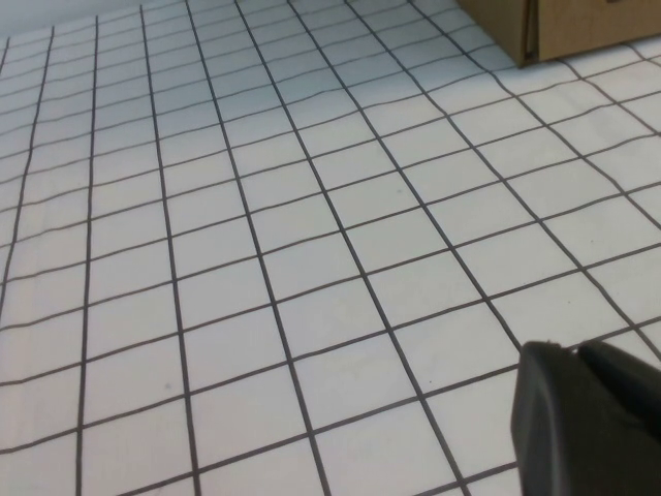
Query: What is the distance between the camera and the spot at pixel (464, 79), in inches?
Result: 17.3 inches.
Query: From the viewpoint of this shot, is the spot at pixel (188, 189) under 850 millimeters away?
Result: Yes.
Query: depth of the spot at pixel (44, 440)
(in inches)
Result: 11.0 inches.
